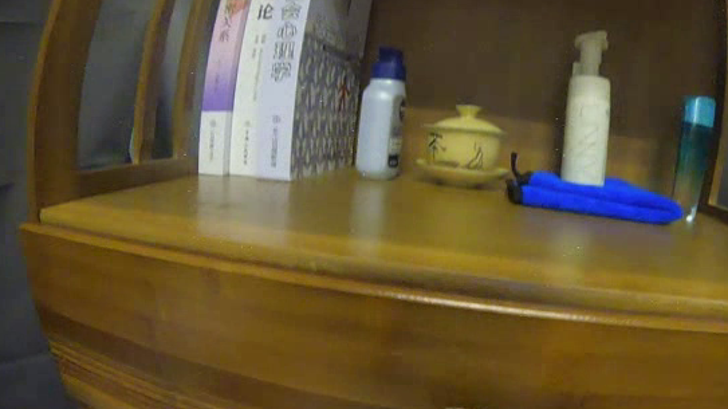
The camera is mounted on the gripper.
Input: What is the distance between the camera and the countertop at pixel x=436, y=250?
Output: approximately 18.5 cm
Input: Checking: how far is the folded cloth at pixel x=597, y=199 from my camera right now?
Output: approximately 31.2 cm
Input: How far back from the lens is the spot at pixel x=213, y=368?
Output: approximately 18.3 cm
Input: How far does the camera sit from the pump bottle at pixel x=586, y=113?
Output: approximately 37.2 cm
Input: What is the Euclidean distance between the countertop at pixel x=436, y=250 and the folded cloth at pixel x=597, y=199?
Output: approximately 19.9 cm
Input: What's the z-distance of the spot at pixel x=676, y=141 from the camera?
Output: approximately 41.9 cm
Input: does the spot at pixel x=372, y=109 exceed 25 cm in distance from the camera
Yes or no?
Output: yes
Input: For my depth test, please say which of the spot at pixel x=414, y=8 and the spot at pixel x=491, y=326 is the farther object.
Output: the spot at pixel x=414, y=8
